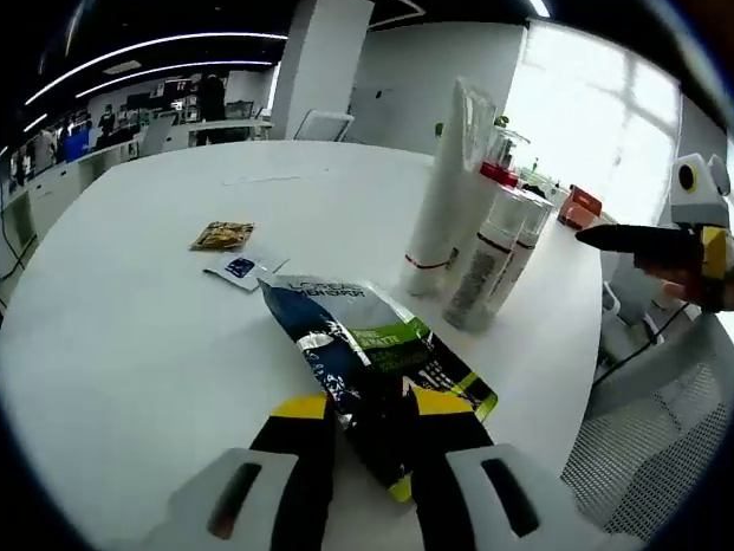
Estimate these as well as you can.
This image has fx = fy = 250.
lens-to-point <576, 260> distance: 46.9 cm
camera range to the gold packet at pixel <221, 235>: 24.7 cm
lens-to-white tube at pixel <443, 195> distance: 17.4 cm
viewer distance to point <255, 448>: 6.1 cm
